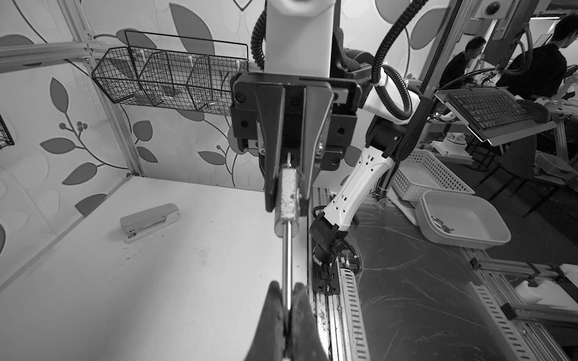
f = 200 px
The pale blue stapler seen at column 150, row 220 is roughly 7 centimeters across.
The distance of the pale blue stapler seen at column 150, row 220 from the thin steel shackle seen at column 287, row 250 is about 65 centimeters.
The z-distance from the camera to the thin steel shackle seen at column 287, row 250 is 9 centimeters.
